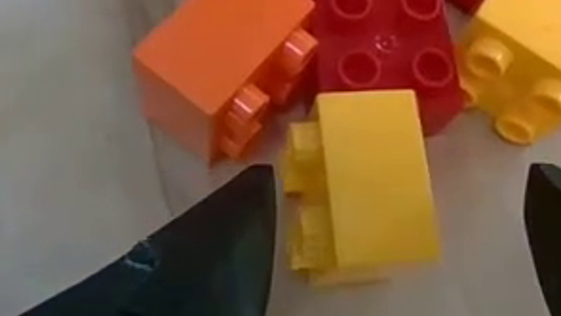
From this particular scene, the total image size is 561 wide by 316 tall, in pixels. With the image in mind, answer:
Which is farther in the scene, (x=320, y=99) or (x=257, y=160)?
(x=257, y=160)

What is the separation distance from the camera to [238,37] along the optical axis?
116 mm

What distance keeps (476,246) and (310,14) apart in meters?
0.066

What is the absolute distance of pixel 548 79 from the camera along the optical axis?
0.125 meters

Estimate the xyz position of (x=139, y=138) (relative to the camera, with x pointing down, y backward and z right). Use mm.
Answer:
(-5, -142, -30)

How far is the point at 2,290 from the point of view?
130 mm

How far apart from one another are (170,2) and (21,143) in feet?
0.151

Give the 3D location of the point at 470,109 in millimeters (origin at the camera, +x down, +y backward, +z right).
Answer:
(-12, -151, 48)

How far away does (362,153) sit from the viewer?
111 mm

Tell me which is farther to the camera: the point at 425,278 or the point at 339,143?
the point at 425,278

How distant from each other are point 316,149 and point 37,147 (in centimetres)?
6.3

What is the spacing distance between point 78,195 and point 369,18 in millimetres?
72

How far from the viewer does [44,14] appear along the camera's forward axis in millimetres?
148

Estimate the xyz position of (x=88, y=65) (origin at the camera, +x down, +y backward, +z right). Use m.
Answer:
(-0.021, -0.145, -0.043)

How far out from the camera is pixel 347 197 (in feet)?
0.355

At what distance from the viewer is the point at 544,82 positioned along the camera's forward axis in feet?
0.412

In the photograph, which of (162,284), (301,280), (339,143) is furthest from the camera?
(301,280)

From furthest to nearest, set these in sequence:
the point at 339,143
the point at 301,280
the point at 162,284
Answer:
the point at 301,280
the point at 339,143
the point at 162,284

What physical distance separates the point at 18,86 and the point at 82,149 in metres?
0.021

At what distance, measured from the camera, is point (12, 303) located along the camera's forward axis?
0.425 ft

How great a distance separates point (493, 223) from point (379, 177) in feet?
0.159

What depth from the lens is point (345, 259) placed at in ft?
0.347

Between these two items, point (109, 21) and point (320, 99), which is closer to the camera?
point (320, 99)
